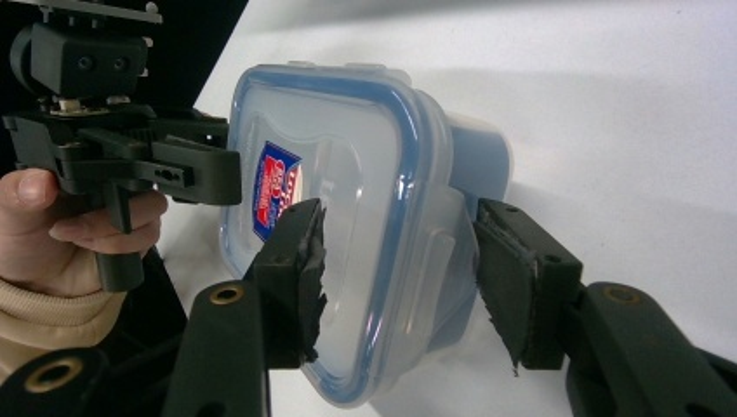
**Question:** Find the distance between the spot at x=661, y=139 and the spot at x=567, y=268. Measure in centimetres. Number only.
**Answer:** 7.7

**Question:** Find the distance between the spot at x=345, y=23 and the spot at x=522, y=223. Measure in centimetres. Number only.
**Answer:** 23.5

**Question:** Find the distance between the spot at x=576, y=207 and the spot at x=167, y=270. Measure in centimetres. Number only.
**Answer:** 33.5

